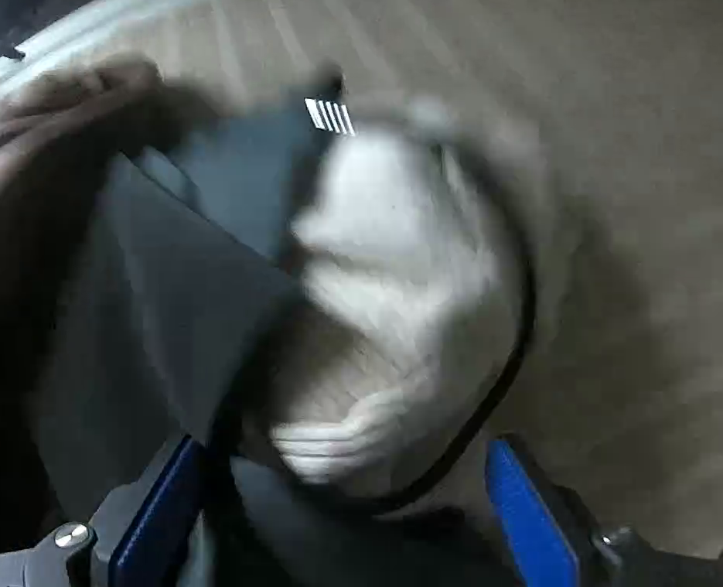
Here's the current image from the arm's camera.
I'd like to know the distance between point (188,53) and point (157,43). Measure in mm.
58
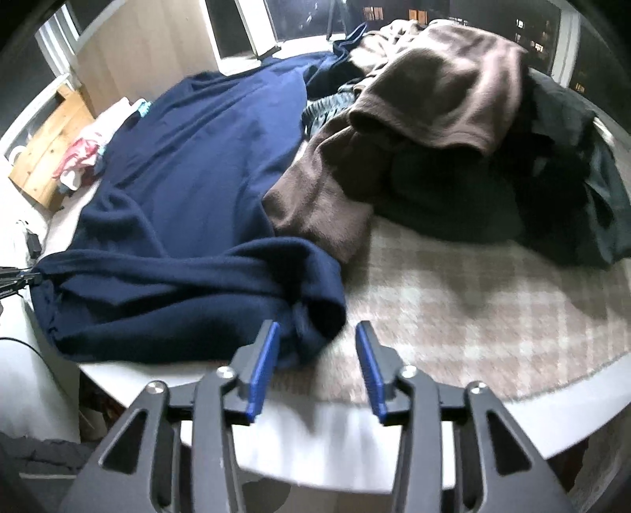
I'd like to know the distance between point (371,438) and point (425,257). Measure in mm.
138
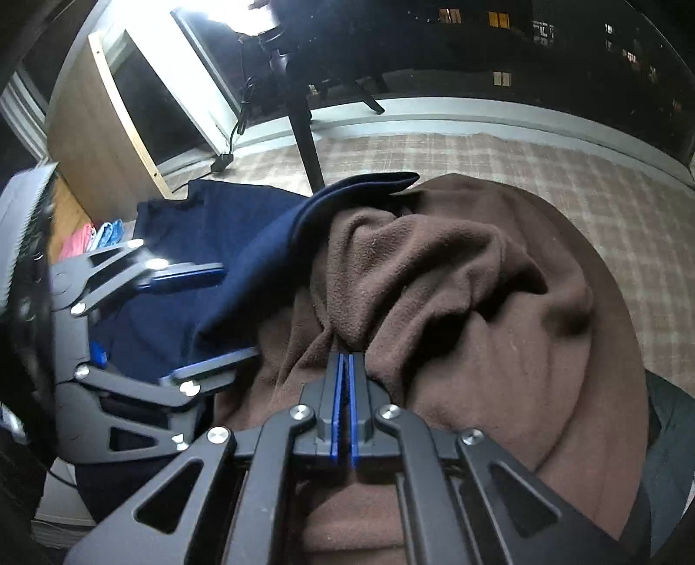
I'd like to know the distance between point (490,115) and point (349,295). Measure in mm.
381
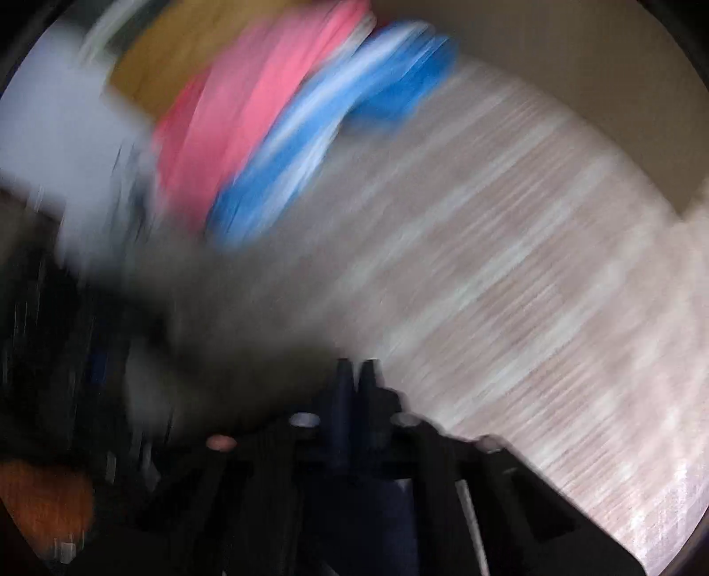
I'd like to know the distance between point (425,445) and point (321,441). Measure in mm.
31
